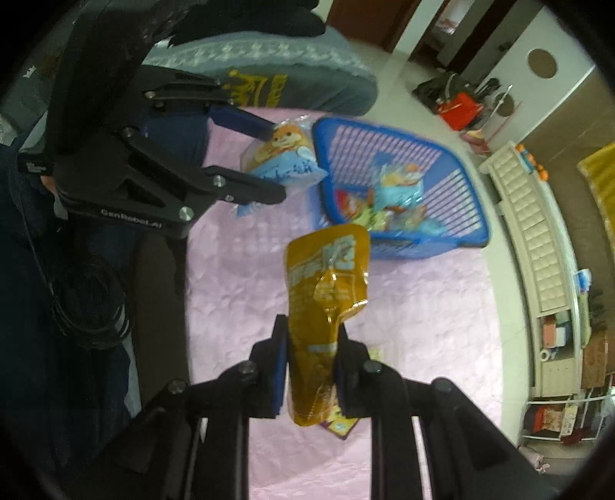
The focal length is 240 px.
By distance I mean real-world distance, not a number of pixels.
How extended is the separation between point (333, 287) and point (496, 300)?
133.4 cm

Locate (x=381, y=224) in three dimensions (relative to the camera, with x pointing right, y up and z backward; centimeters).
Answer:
(10.2, 5.2, -32.1)

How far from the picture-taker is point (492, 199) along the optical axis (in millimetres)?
1232

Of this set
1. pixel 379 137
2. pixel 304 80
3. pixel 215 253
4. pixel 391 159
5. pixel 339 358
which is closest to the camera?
pixel 339 358

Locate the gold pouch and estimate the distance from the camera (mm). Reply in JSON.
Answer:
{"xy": [327, 284], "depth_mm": 97}

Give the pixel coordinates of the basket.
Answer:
(457, 234)

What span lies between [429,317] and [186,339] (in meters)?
0.33

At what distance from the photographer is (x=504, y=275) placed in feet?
3.38

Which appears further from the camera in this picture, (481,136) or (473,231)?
(481,136)

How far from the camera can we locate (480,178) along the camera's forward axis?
1278 millimetres

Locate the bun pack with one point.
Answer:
(282, 162)

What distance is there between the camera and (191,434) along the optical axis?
0.05 metres

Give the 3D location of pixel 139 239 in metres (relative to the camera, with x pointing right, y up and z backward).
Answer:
(-0.228, 0.029, -0.256)

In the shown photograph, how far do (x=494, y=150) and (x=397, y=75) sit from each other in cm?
110.3

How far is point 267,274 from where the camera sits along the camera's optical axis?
0.887 ft

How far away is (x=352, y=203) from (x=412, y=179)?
4.61 inches

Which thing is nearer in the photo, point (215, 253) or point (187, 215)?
point (187, 215)

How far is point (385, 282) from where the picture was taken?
1.009ft

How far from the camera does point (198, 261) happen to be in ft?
0.83

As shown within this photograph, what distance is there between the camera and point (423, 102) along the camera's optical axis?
1425 millimetres
